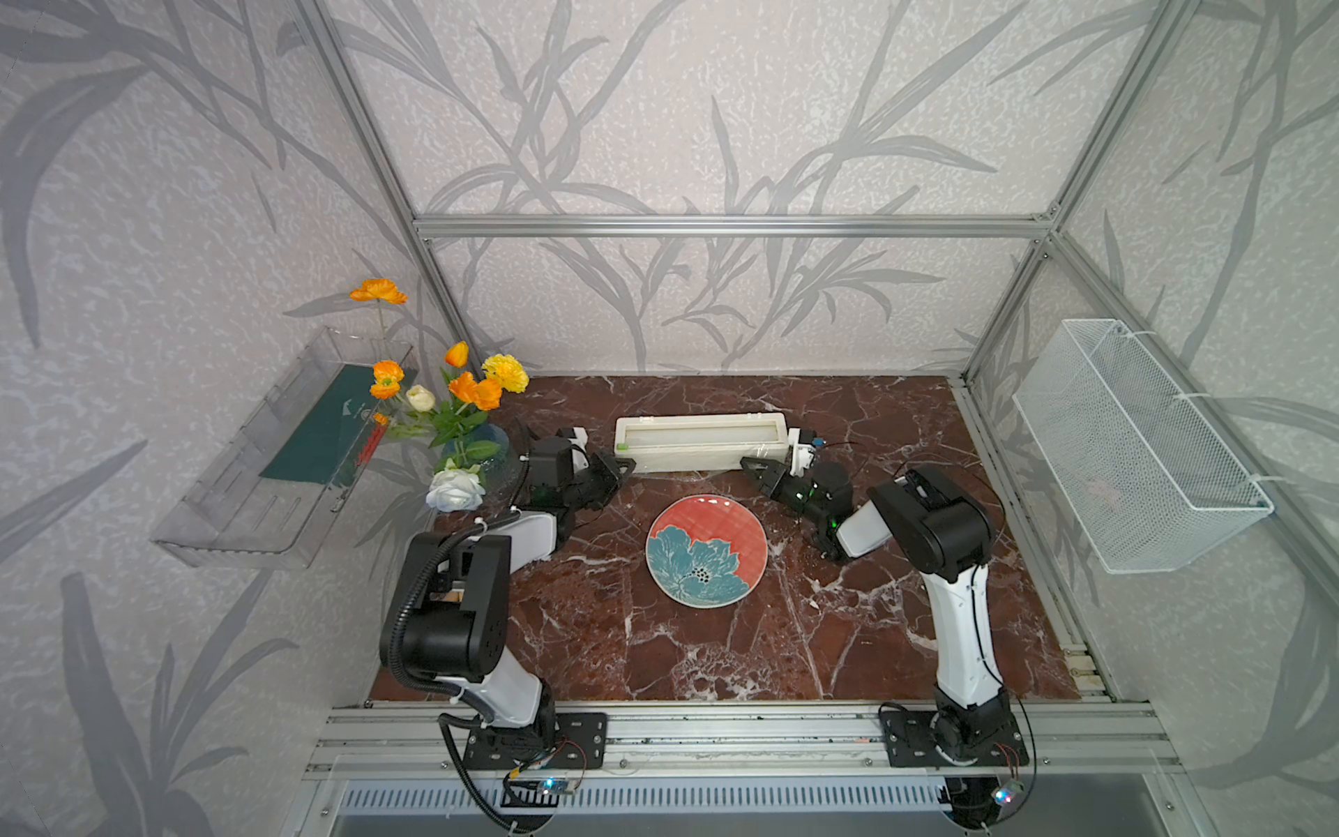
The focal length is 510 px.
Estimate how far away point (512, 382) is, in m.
0.843
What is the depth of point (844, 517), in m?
0.862
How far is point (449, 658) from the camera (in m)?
0.457
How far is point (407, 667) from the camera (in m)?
0.461
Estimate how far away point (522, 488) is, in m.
0.750
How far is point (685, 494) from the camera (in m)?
1.021
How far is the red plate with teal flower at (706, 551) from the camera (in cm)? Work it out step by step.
Actual span ≈ 21.7 cm
Endpoints: (653, 579), (760, 523)
Apparent span = √((760 − 653)² + (579 − 523)²) = 121 px
Distance = focal length × actual span / apparent span = 510 × 21.7 / 121 = 91.5 cm
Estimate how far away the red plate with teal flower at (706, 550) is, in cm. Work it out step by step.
Actual span ≈ 20.8 cm
Endpoints: (680, 500), (732, 601)
Apparent span = √((732 − 680)² + (601 − 500)²) = 114 px
Distance = focal length × actual span / apparent span = 510 × 20.8 / 114 = 93.1 cm
